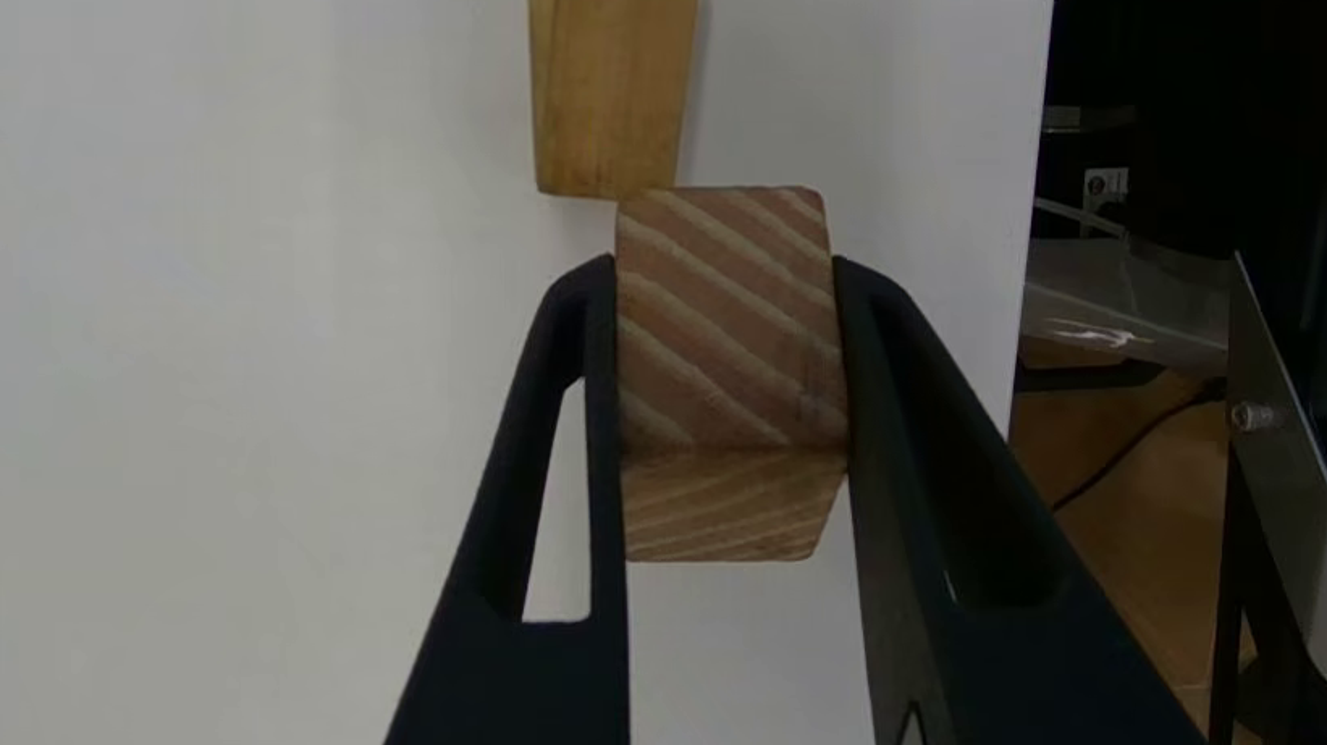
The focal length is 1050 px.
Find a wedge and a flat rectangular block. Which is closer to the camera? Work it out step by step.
Wedge: pixel (728, 375), depth ~ 11.1 cm
Flat rectangular block: pixel (610, 49), depth ~ 22.6 cm
Compare the depths: 11.1 < 22.6
Answer: wedge
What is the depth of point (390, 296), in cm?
26.9
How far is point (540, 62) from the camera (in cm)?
23.0
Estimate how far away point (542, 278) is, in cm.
27.2
